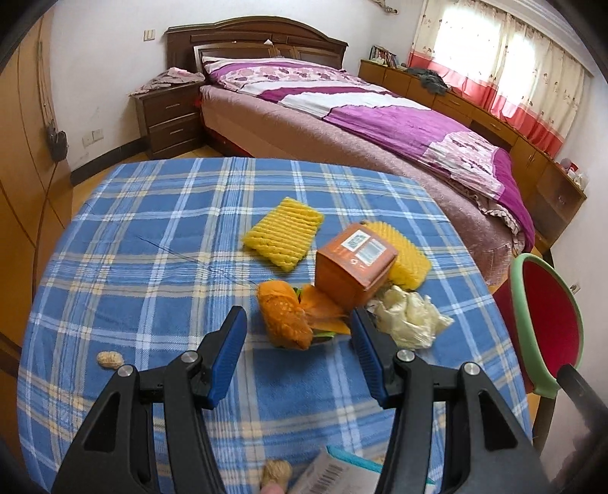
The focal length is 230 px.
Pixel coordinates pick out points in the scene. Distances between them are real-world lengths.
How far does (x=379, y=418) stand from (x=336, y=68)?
10.144ft

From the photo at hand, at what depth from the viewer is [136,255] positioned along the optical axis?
7.79 inches

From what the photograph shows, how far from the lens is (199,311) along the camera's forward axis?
0.574 feet

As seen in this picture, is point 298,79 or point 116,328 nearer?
point 116,328

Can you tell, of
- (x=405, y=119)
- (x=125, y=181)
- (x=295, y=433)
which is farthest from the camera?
(x=405, y=119)

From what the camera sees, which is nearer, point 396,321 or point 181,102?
point 396,321

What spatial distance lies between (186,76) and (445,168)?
162.1 centimetres

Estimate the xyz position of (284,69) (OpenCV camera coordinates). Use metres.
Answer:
(-0.133, -1.462, 1.456)

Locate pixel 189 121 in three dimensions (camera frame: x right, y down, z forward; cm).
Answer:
(-76.8, -89.4, 128.8)

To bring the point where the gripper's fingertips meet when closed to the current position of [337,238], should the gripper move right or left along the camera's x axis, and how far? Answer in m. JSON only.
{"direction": "right", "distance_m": 0.026}

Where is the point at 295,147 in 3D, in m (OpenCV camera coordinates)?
(-0.023, -0.432, 0.904)

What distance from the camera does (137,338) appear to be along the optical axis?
0.146 meters

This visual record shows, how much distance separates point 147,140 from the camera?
3.948ft

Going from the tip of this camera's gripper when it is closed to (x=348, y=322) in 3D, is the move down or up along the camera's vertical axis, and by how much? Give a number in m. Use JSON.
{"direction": "down", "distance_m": 0.020}

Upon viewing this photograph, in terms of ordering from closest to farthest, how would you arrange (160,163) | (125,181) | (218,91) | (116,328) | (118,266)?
(116,328) → (118,266) → (125,181) → (160,163) → (218,91)

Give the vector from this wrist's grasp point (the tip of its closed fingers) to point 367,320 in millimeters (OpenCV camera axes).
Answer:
(30, -3, -30)

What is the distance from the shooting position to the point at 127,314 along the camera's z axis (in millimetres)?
157

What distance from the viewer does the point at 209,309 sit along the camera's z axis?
0.178 m

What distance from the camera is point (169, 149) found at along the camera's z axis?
131.8 cm

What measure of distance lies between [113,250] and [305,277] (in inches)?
8.30

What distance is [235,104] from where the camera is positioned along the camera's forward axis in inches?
41.16

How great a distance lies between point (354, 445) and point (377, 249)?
0.480 feet

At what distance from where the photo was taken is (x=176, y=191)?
0.271 m

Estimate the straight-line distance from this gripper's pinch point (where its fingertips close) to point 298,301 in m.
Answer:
0.036

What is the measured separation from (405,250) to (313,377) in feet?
0.473

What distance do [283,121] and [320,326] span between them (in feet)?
3.133

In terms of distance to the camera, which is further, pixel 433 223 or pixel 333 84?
pixel 333 84
